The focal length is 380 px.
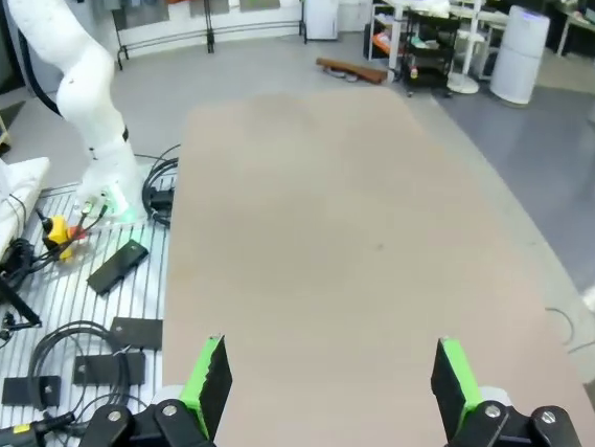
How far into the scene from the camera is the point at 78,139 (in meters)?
2.687

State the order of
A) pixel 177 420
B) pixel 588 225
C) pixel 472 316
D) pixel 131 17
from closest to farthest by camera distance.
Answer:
pixel 177 420, pixel 472 316, pixel 588 225, pixel 131 17

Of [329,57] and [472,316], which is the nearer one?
[472,316]

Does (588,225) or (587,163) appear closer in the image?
(588,225)

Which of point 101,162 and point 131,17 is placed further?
point 131,17

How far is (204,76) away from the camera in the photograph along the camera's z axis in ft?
10.639

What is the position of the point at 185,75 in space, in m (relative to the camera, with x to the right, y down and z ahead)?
(-1.066, -1.401, 3.320)

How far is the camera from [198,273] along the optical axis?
1.943ft

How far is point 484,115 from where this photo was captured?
2.732 metres

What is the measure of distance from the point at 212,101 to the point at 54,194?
208.3cm

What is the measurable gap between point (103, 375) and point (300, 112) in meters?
0.758

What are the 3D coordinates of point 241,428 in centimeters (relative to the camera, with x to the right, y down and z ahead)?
(-7.2, 25.2, 41.9)

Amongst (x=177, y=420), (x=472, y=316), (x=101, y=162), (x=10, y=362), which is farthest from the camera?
(x=101, y=162)

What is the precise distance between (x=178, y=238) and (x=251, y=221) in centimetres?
13.4

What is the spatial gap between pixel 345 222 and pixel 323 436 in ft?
1.207

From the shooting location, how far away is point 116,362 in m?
0.608

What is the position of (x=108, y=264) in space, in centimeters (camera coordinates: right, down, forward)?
(-42.5, 8.8, 77.7)

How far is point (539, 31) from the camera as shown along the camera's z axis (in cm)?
233.8

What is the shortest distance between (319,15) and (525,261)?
3.257m

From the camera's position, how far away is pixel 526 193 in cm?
207.4

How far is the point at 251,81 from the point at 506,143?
7.008 feet

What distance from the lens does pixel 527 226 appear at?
6.125ft

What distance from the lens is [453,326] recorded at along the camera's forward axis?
51.1 centimetres
